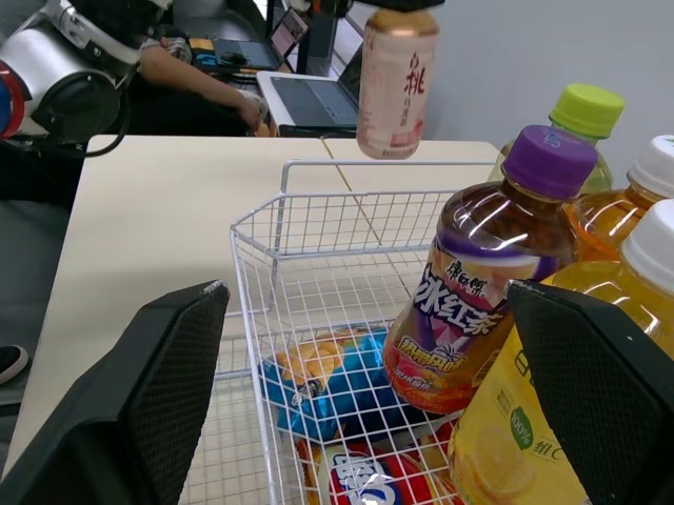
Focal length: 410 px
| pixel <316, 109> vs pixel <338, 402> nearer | Pixel <338, 402> |
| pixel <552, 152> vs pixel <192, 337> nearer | Pixel <192, 337> |
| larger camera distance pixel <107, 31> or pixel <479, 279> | Pixel <107, 31> |
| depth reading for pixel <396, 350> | 0.232 m |
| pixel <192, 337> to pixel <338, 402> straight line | 0.221 m |
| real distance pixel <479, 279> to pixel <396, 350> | 0.079 m |
